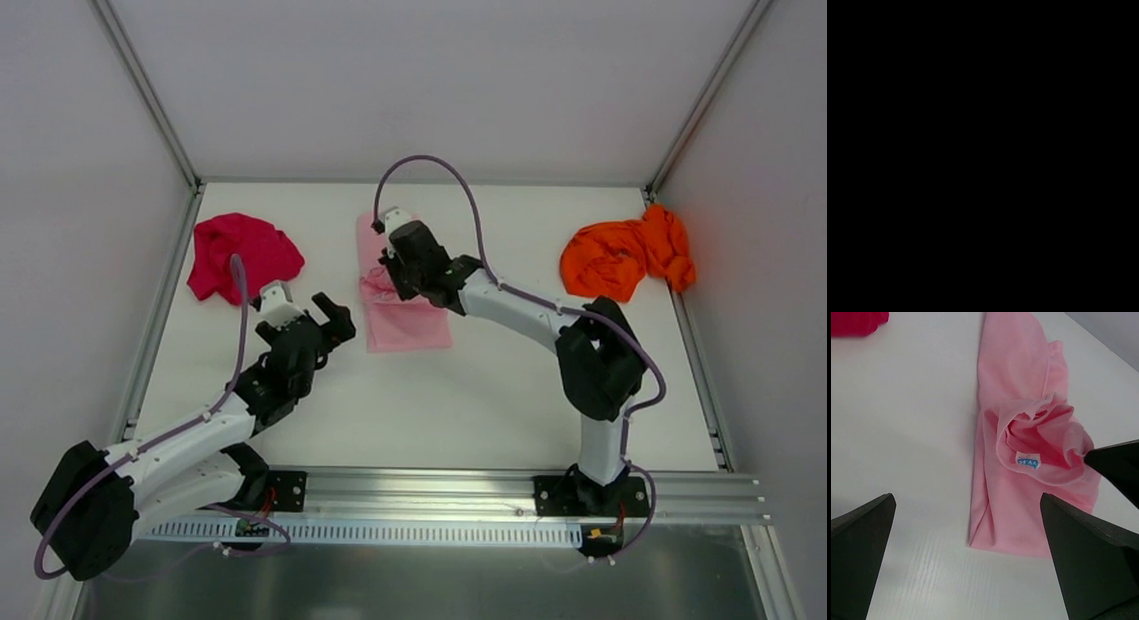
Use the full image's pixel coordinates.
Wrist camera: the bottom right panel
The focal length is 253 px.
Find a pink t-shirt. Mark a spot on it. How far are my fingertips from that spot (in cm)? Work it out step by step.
Where the fingertips would meet: at (966, 499), depth ≈ 14.9 cm
Pink t-shirt: at (1020, 486), depth ≈ 27.8 cm
Ahead = object depth - fingertip depth = 27.8 - 14.9 = 12.9 cm
Right of the fingertips ≈ 5.7 cm
Down from the fingertips ≈ 0.1 cm
Total distance = √(ahead² + right² + down²) = √(12.9² + 5.7² + 0.1²) = 14.1 cm
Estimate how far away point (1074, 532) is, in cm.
10.3
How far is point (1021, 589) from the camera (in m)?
0.284
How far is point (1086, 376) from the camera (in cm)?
46.6
